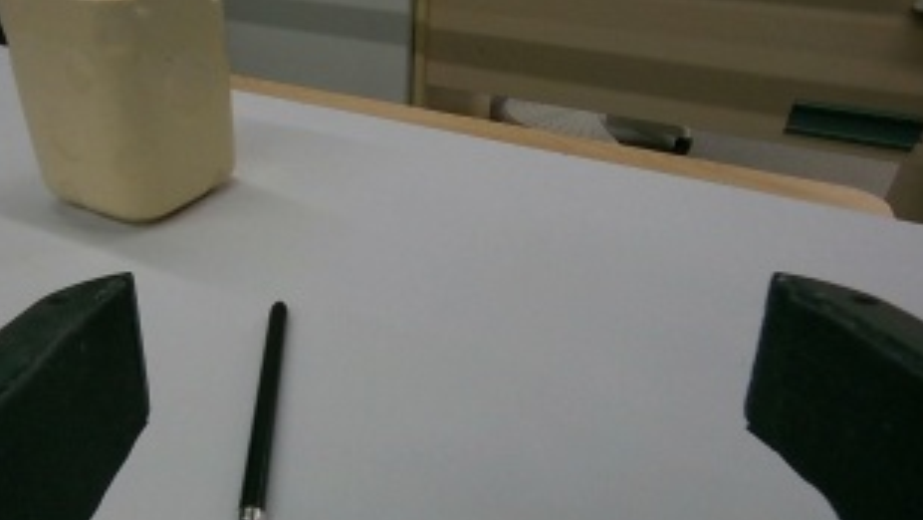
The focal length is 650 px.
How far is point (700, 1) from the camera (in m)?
1.23
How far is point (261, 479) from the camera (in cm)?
18.7
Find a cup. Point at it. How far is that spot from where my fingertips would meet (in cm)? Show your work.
Where the fingertips would meet: at (438, 294), depth ≈ 11.2 cm
Cup: at (112, 28), depth ≈ 26.9 cm
Ahead = object depth - fingertip depth = 26.9 - 11.2 = 15.7 cm
Right of the fingertips ≈ -12.3 cm
Down from the fingertips ≈ -10.1 cm
Straight-line distance = √(ahead² + right² + down²) = √(15.7² + (-12.3)² + (-10.1)²) = 22.4 cm
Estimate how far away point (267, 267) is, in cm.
29.4
